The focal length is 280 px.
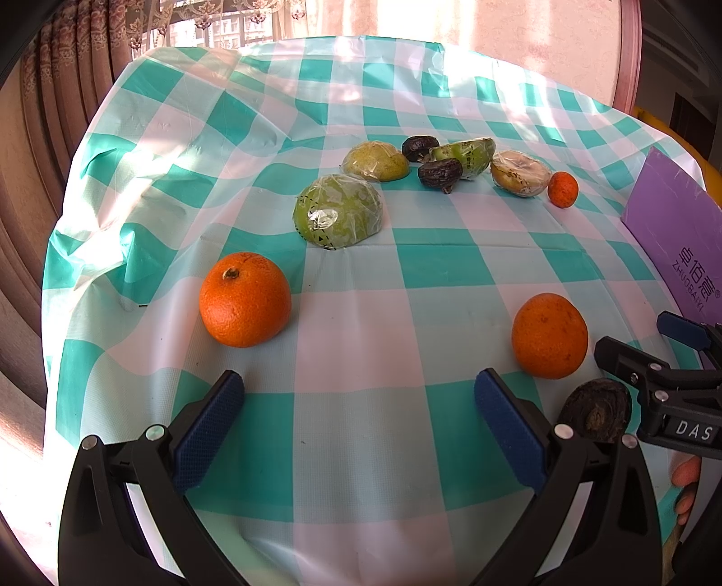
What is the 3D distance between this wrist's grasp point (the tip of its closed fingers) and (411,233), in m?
0.099

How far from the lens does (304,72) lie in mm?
361

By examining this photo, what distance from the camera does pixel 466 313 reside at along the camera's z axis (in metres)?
0.138

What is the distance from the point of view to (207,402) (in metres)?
0.081

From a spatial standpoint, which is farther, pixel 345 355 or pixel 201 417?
pixel 345 355

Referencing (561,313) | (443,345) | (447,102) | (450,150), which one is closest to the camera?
(561,313)

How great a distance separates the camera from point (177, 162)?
0.715 ft

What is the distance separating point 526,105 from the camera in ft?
1.278

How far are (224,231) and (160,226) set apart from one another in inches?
2.61

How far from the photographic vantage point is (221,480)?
82mm

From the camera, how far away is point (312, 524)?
2.94 inches

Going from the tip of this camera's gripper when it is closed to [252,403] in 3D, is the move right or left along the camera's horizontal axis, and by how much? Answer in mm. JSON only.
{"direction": "left", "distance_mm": 46}

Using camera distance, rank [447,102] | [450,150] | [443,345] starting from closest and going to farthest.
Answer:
[443,345], [450,150], [447,102]

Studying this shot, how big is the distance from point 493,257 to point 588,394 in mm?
109

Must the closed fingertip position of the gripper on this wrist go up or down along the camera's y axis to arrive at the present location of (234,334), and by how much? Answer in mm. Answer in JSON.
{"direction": "up", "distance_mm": 19}

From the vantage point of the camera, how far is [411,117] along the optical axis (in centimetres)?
38.8

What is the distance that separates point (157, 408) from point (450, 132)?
1.534ft

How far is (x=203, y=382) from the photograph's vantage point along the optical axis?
101 mm

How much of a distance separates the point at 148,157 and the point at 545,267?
35.2 centimetres

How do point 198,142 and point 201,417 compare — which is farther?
point 198,142

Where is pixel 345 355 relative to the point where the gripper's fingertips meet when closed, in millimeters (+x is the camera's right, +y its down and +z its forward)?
(-6, -8, -7)

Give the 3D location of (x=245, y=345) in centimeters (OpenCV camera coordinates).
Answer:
(-5.0, 2.2, 11.2)

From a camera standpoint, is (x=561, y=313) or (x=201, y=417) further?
(x=561, y=313)

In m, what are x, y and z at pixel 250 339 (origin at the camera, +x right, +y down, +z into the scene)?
(-0.046, 0.018, 0.109)

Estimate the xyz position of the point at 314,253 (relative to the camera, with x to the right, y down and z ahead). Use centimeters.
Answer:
(-2.8, -2.7, 16.9)

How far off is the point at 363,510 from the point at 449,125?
1.635 feet

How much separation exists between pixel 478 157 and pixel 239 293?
22.4cm
